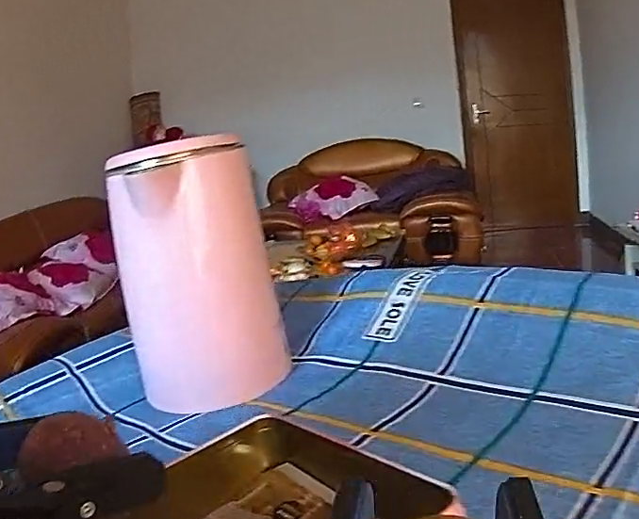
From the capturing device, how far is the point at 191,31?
438.4 cm

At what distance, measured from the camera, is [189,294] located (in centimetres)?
44.7

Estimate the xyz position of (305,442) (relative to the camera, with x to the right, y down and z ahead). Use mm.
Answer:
(-9, 103, 319)

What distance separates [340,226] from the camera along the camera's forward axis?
10.773 feet

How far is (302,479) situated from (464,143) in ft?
13.891

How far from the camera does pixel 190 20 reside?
14.313ft

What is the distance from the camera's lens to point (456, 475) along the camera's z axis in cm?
31.0

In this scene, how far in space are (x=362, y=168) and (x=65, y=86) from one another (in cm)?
225.6

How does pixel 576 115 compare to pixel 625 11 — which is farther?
pixel 576 115

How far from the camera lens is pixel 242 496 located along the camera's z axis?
325mm

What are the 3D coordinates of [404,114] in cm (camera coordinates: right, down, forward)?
(61.1, -110.7, 426.7)

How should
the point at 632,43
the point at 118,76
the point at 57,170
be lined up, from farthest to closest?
the point at 118,76 → the point at 57,170 → the point at 632,43

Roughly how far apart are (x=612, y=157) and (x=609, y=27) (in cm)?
89.5

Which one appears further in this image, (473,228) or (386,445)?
(473,228)

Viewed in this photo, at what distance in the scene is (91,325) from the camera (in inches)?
91.45

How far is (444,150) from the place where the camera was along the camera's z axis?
4.292m

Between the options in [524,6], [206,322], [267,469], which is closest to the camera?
[267,469]

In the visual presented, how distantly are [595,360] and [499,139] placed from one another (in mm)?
4179

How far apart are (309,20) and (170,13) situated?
1.178 meters

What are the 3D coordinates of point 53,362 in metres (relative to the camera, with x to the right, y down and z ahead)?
(-0.273, 0.092, 0.537)

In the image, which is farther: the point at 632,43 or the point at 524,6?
the point at 524,6

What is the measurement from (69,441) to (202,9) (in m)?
4.721

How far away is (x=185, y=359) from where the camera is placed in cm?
45.5
